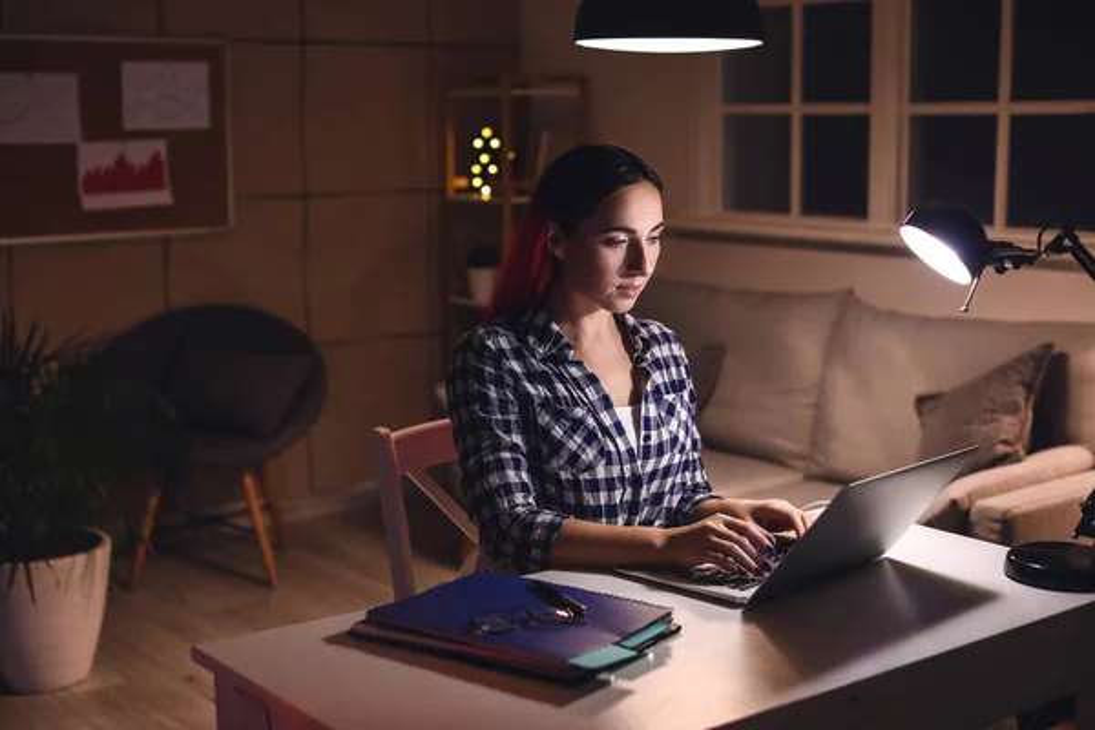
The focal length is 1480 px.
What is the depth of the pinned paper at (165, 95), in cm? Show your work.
Endpoints: (121, 95), (210, 95)
Actual size ≈ 31.3 cm
Size in pixels = 210 − 121 = 89 px
Depth = focal length × actual size / size in pixels = 1480 × 31.3 / 89 = 520.5 cm
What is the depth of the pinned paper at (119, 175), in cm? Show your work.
Endpoints: (78, 175), (169, 175)
Actual size ≈ 31.7 cm
Size in pixels = 169 − 78 = 91 px
Depth = focal length × actual size / size in pixels = 1480 × 31.7 / 91 = 515.6 cm
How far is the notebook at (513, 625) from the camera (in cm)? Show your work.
Endpoints: (350, 633), (677, 627)
Actual size ≈ 39.2 cm
Size in pixels = √((677 − 350)² + (633 − 627)²) = 327 px
Depth = focal length × actual size / size in pixels = 1480 × 39.2 / 327 = 177.4 cm
